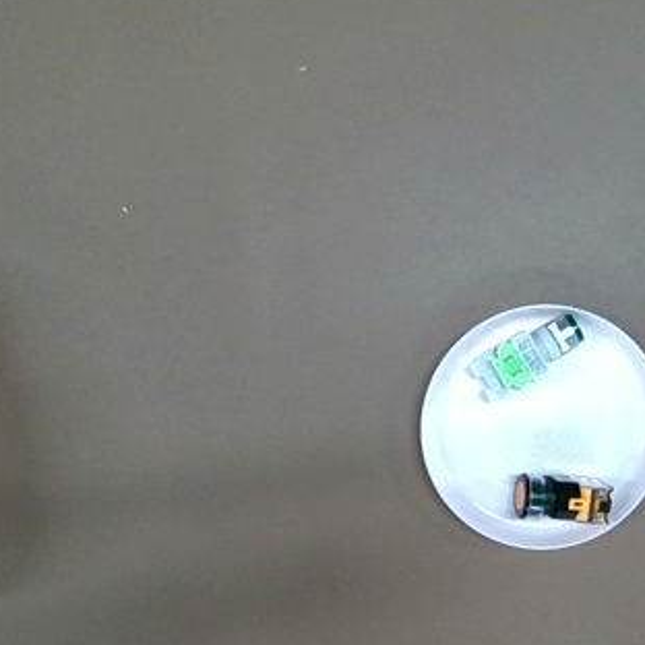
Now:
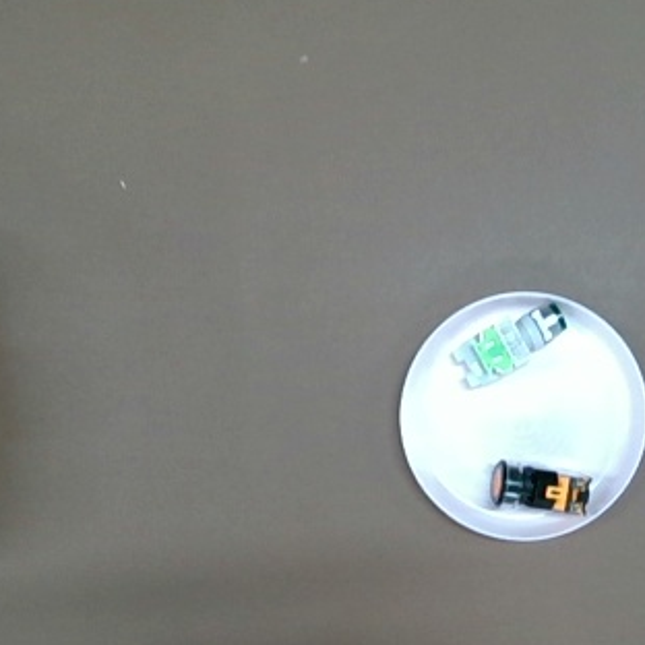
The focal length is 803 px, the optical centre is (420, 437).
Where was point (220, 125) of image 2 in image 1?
[220, 143]
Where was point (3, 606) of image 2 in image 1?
[39, 634]
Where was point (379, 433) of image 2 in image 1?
[399, 449]
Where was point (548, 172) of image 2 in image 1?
[559, 177]
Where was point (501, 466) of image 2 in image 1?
[523, 479]
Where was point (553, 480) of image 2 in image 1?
[575, 492]
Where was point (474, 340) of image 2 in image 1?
[491, 355]
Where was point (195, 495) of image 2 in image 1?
[220, 518]
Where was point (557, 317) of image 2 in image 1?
[573, 328]
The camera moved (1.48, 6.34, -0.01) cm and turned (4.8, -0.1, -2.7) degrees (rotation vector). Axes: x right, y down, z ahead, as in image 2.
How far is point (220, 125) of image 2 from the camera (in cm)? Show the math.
Match in image 1: (220, 143)
Lens distortion: small
With the camera's turn undone = (220, 143) rotated by (-4.8, 0.1, 2.7) degrees = (239, 209)
Disparity in y = 209 − 125 = 84 px
Pixels from centre = 209 − 437 = -228 px
Depth = (focal length × move down − pixels from centre × move ahead) / disparity = (803 × 6.34 − (-228) × (-0.01)) / 84 = (5091.02 − 2.28) / 84 = 5088.74 / 84 = 60.6 cm
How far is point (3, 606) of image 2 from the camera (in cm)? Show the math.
Match in image 1: (39, 634)
Lens distortion: small
With the camera's turn undone = (39, 634) rotated by (-4.8, 0.1, 2.7) degrees = (21, 688)
Disparity in y = 688 − 606 = 82 px
Pixels from centre = 688 − 437 = 251 px
Depth = (focal length × move down − pixels from centre × move ahead) / disparity = (803 × 6.34 − 251 × (-0.01)) / 82 = (5091.02 − (-2.51)) / 82 = 5093.53 / 82 = 62.1 cm
